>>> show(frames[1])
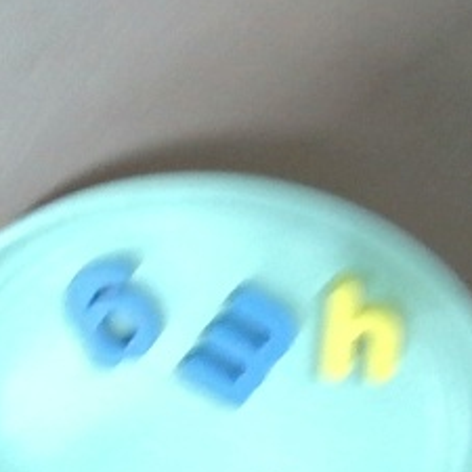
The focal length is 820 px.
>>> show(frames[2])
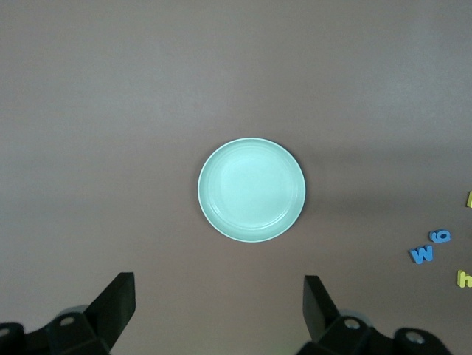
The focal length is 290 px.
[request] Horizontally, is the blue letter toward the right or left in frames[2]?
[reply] Right.
